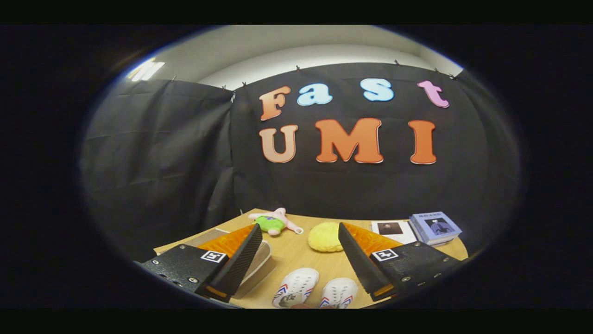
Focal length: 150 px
sensor-to-point (216,114) distance: 911 mm
point (198,112) depth: 789 mm
point (396,134) observed depth: 604 mm
point (253,158) observed depth: 961 mm
point (317,177) z distance from camera: 797 mm
point-to-point distance point (209,90)–point (198,112): 222 mm
point (209,90) depth: 813 mm
